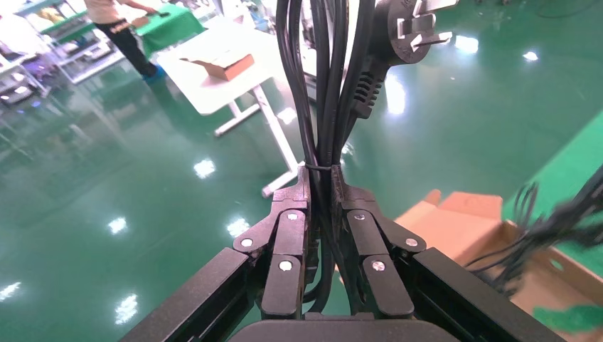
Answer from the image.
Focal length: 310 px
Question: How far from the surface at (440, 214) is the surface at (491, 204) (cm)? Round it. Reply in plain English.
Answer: A straight line from the surface at (491, 204) to the surface at (440, 214) would be 8 centimetres long.

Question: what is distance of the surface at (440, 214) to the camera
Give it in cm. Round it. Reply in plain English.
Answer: In this image, the depth of the surface at (440, 214) is roughly 55 centimetres.

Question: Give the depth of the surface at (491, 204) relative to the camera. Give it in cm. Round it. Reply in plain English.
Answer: The distance between the lens and the surface at (491, 204) is 53 centimetres.

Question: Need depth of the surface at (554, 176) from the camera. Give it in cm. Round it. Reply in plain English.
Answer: The range from the camera to the surface at (554, 176) is 56 centimetres.

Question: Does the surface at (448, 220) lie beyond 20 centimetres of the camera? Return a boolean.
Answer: true

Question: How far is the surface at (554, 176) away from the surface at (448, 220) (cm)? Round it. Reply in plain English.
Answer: A straight line from the surface at (554, 176) to the surface at (448, 220) would be 22 centimetres long.

